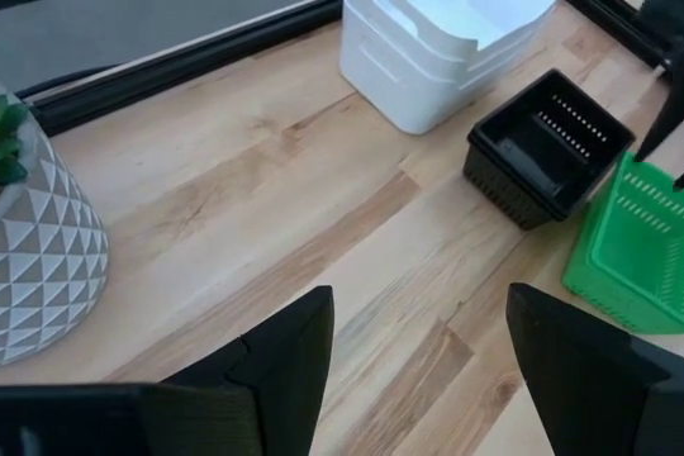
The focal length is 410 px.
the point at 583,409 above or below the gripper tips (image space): below
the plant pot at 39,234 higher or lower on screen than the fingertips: higher
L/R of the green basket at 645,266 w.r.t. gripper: right
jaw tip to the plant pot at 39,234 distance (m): 0.209
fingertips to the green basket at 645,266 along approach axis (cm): 29.6
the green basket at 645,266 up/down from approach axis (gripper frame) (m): 0.125 down
